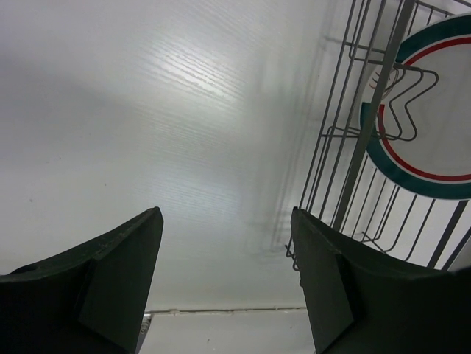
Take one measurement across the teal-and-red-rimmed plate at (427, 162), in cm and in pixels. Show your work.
True size ≈ 19.7 cm
Edges: (419, 31), (419, 193)
Size in pixels = 193 - 31 = 162 px
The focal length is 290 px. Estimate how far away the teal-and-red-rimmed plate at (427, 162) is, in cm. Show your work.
Depth = focal length × true size / size in pixels = 290 × 19.7 / 162 = 35.3 cm
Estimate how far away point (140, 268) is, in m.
0.11
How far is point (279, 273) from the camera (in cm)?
48.0
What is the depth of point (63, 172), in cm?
27.9
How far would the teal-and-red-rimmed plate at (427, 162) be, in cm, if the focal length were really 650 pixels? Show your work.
Depth = focal length × true size / size in pixels = 650 × 19.7 / 162 = 79.0 cm
